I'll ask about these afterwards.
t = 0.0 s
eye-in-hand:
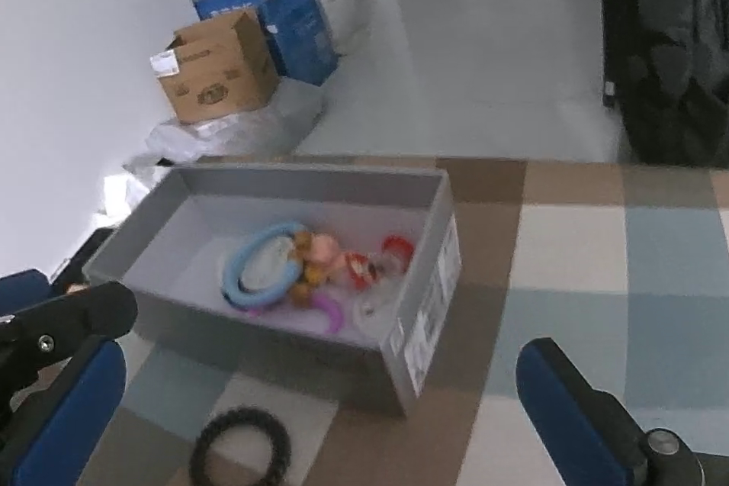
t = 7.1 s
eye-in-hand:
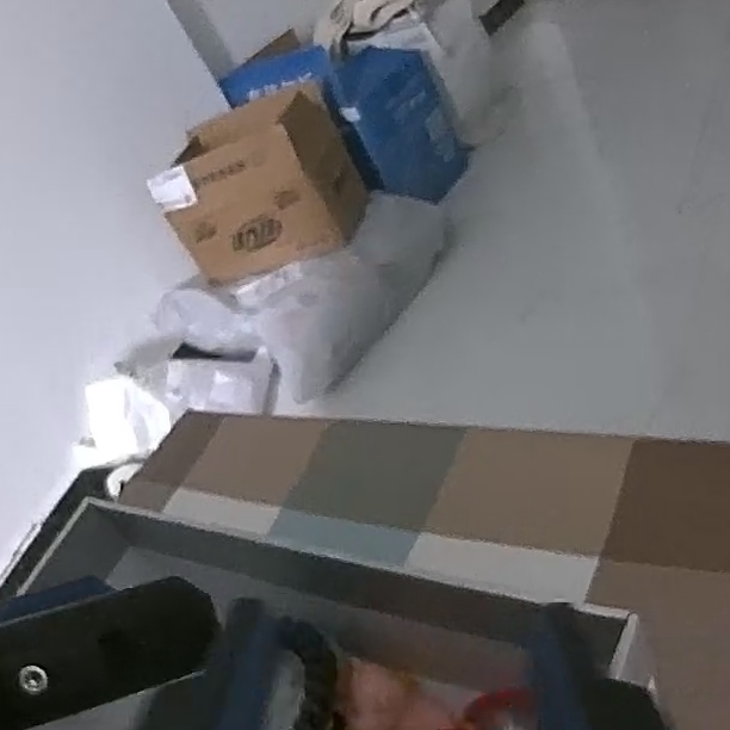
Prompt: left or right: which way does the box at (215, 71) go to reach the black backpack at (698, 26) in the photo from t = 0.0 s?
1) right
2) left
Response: 1

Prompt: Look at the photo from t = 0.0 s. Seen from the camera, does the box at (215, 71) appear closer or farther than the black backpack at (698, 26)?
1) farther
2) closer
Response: 1

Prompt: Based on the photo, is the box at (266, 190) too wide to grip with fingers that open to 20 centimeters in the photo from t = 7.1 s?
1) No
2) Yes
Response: 2

